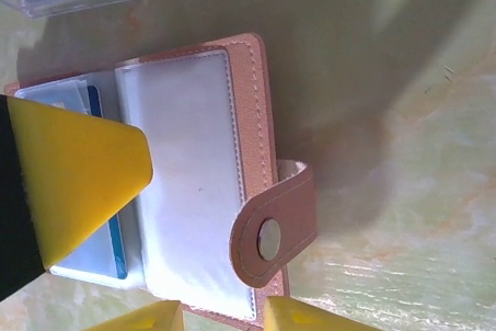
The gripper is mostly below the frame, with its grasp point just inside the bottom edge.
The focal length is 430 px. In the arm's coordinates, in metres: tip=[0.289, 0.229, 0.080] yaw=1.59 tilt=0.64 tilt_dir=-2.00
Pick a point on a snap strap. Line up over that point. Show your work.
Snap strap: at (273, 237)
Where the gripper would land: (330, 227)
Gap right in the image ≈ 0.004 m
Gap up in the image ≈ 0.014 m, ignoring height (the point only appears below the landing spot because of the viewpoint)
Image right, in the arm's axes = (cos(yaw), sin(yaw)) = (cos(1.59), sin(1.59)) = (-0.019, 1.000)
Image up, in the arm's axes = (-sin(yaw), cos(yaw)) = (-1.000, -0.019)
Move = gap right × image right + gap up × image up = 0.004 × (-0.019, 1.000) + 0.014 × (-1.000, -0.019) = (-0.014, 0.004) m
Goal = tip + move = (0.289, 0.229) + (-0.014, 0.004) = (0.275, 0.233) m
Length of the move = √((-0.014)² + 0.004²) = 0.015 m
Lined up before moving (within 0.02 m)? 0.015 < 0.02, so yes
